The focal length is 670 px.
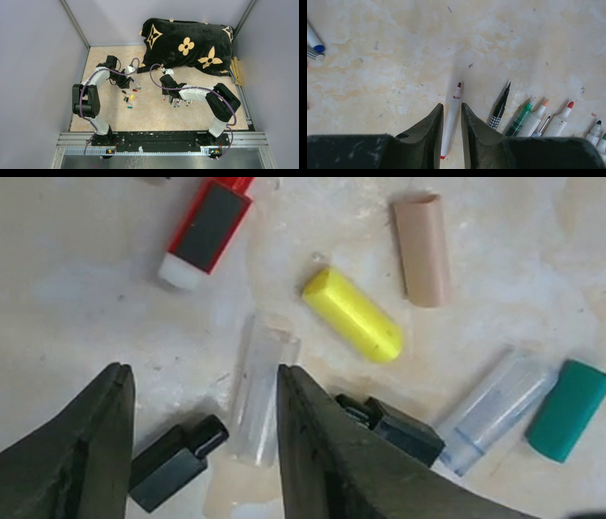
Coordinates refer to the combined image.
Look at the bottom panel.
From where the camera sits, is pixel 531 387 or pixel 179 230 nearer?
pixel 179 230

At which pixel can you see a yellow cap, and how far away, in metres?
(352, 314), 0.189 metres

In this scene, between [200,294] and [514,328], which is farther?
[514,328]

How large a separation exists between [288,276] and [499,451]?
91 millimetres

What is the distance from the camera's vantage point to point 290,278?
192mm

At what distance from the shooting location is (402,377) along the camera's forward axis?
0.210m

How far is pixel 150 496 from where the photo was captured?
0.193 m

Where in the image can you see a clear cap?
(261, 394)

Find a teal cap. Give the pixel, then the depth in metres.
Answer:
(571, 412), 0.216 metres

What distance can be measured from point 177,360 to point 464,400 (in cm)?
9.0

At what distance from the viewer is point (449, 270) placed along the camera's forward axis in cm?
20.1

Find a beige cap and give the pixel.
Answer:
(422, 250)

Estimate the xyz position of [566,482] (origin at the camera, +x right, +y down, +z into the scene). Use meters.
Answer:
(0.085, 0.044, 0.235)

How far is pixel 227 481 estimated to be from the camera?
0.209 m

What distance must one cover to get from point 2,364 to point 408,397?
122 millimetres

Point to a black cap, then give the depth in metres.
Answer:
(176, 462), 0.191 metres

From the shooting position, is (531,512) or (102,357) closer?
(102,357)

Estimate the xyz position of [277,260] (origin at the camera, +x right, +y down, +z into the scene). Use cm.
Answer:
(-0.8, -2.5, 18.9)

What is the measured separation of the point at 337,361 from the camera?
0.668 feet

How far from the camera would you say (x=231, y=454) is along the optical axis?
20.6 centimetres

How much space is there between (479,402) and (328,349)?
49 mm

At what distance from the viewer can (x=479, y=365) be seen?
21.4 cm
